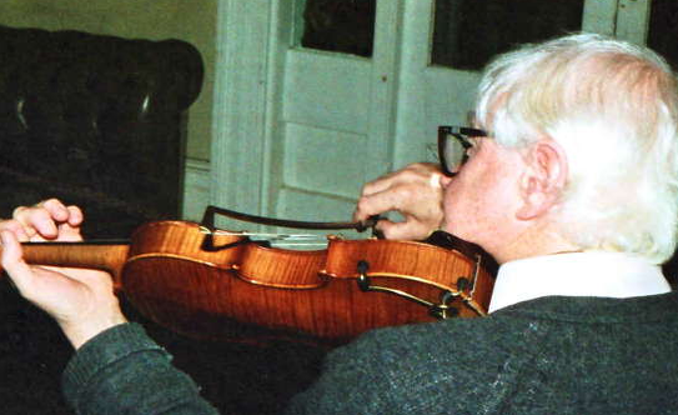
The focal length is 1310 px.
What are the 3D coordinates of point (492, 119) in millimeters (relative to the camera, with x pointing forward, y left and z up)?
(1362, -157, 91)

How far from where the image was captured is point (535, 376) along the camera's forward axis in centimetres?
115

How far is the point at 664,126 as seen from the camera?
4.18ft

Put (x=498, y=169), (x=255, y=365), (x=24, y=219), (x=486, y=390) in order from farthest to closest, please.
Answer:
(x=255, y=365) > (x=24, y=219) > (x=498, y=169) > (x=486, y=390)

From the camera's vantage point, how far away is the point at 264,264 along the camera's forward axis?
1755mm

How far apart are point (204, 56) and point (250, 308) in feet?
9.05

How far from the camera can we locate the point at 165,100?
12.6 feet

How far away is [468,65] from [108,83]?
1107mm

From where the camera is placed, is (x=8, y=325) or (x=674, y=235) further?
(x=8, y=325)

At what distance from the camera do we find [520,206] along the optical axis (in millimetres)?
1347

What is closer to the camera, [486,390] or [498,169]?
[486,390]

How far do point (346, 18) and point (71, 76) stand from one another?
928mm

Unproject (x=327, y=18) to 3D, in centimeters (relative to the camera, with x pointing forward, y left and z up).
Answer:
(422, 4, 61)

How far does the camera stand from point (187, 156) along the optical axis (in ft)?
15.2

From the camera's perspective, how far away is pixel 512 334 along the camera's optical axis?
117 cm

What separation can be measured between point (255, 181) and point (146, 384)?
2997 millimetres

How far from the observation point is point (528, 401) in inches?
45.1

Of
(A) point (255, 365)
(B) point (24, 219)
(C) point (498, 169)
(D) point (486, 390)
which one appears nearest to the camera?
(D) point (486, 390)

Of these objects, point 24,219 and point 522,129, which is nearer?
point 522,129

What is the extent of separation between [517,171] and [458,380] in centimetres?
28

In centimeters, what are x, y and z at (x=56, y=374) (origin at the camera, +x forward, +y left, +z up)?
(354, 77, -46)

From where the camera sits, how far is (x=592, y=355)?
1.17m

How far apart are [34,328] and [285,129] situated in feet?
3.61
